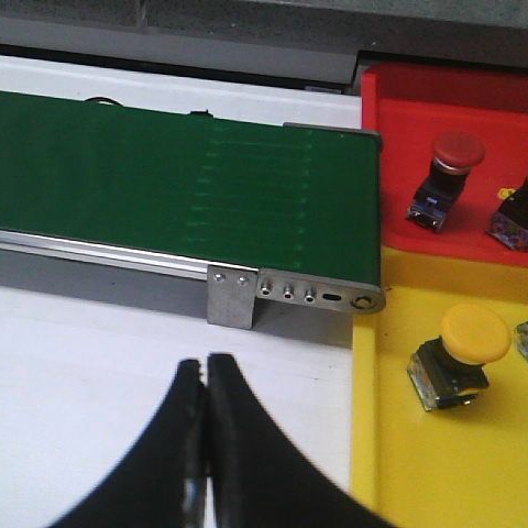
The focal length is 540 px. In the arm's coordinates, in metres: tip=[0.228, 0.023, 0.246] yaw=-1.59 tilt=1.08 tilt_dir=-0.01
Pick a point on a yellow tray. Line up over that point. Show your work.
Yellow tray: at (402, 461)
Spot straight below the gripper: below the image
Error right in the image ≈ 0.111 m
Error up in the image ≈ 0.072 m
Image right, in the arm's axes = (cos(yaw), sin(yaw)) = (cos(-1.59), sin(-1.59)) = (-0.019, -1.000)
Image up, in the arm's axes = (-sin(yaw), cos(yaw)) = (1.000, -0.019)
Move = error right × image right + error up × image up = 0.111 × (-0.019, -1.000) + 0.072 × (1.000, -0.019) = (0.070, -0.112) m
New position = tip + move = (0.228, 0.023) + (0.070, -0.112) = (0.298, -0.089) m
Distance to move = √(0.070² + (-0.112)²) = 0.132 m
Lined up before the move (within 0.02 m)? 0.132 ≥ 0.02, so no
